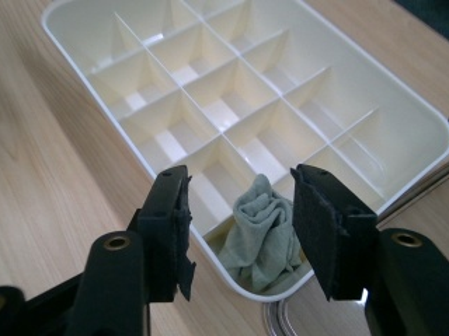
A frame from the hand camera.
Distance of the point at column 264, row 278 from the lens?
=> 21.9 cm
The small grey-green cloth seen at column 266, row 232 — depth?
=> 21.0 cm
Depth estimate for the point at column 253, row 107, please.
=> 30.9 cm
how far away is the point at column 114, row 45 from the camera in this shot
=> 31.2 cm
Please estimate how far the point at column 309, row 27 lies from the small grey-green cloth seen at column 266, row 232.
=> 19.6 cm
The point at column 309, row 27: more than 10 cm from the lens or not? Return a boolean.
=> true
